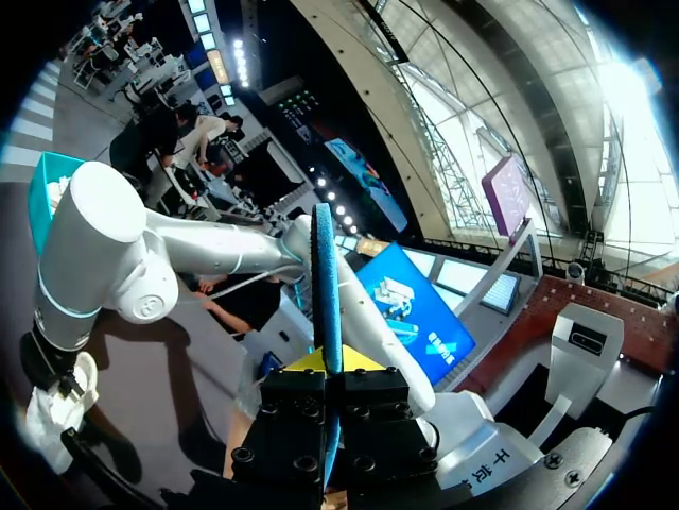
The camera is separated from the spot at (300, 166) by 6.0 metres.
The range from the camera to the spot at (201, 105) is 4.7 metres.
For the spot at (347, 173) versus the spot at (163, 197), closer to the camera is the spot at (163, 197).
Along the camera's viewing axis, the spot at (314, 186) is 6.2 metres out.
